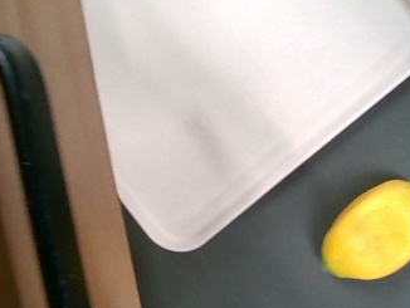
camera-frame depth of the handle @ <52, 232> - 13.8 cm
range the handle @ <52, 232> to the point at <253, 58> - 27.1 cm
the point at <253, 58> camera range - 37.8 cm
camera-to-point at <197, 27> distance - 39.0 cm
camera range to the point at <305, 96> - 36.9 cm
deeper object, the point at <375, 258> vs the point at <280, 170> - the point at <280, 170>
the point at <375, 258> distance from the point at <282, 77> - 15.0 cm
